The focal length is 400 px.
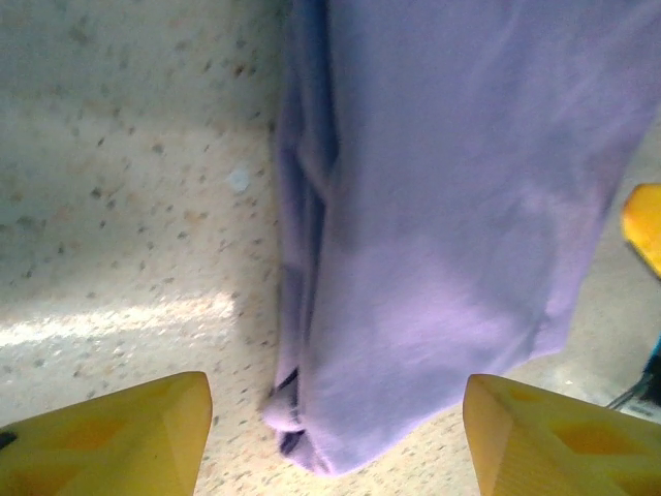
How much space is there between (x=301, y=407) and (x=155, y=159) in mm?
96

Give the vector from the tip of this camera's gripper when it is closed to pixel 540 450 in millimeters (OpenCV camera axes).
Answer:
(31, -3, -32)

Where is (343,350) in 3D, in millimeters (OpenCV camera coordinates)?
(4, 35, 136)

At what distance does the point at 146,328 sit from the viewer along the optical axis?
12.7 centimetres

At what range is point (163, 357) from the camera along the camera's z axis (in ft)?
0.44

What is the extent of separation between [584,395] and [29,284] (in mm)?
521

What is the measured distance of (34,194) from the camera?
3.88 inches

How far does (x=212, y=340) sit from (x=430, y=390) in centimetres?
9.5

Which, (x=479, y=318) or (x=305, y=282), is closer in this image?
(x=305, y=282)

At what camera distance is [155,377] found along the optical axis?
0.14 meters

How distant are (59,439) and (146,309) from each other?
6.2 cm

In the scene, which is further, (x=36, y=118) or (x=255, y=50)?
(x=255, y=50)

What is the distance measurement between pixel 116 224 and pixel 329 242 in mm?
61

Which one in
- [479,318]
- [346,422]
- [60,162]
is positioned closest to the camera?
[60,162]

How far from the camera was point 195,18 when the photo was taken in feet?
0.34

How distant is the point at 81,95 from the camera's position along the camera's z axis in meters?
0.10

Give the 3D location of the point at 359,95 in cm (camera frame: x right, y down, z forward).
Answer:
(0.8, -4.2, 11.0)

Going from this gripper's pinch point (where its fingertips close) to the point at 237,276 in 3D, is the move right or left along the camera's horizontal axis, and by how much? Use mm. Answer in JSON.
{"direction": "left", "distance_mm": 34}

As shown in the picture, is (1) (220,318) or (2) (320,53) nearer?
(2) (320,53)

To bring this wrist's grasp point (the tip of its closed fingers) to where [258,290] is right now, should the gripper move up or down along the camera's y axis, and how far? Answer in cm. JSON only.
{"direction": "up", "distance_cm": 1.8}

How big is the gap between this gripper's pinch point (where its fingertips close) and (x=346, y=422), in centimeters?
6.3

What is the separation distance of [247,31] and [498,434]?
0.12 metres

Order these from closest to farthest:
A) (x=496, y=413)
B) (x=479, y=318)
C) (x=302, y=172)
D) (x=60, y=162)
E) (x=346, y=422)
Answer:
(x=496, y=413), (x=60, y=162), (x=302, y=172), (x=346, y=422), (x=479, y=318)

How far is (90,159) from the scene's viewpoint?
103 millimetres

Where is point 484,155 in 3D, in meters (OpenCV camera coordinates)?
(0.060, -0.036, 0.157)

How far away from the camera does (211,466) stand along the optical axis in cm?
16.3

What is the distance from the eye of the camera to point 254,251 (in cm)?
14.0
